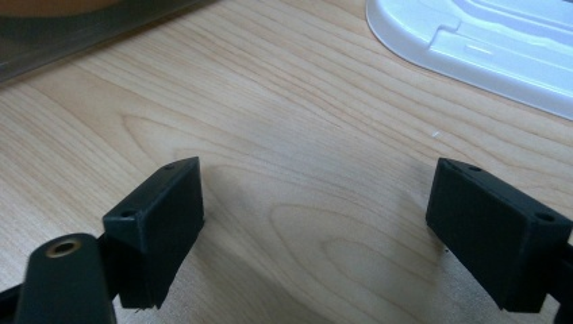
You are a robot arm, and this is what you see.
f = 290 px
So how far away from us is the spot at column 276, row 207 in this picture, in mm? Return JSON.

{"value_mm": 104}

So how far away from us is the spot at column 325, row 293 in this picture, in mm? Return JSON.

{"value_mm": 91}

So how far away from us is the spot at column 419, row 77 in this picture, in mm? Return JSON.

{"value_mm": 132}

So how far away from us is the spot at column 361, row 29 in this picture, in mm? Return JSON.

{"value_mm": 149}

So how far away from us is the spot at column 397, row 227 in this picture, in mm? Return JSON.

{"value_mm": 100}

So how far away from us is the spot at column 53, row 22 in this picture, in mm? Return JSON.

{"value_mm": 154}

